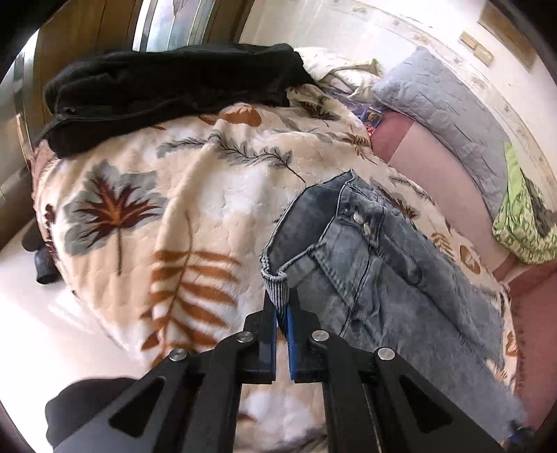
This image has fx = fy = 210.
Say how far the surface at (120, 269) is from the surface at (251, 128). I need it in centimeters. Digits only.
30.3
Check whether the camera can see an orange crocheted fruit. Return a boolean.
False
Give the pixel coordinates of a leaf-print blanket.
(167, 209)
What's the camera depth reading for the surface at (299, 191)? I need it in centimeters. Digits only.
28.4
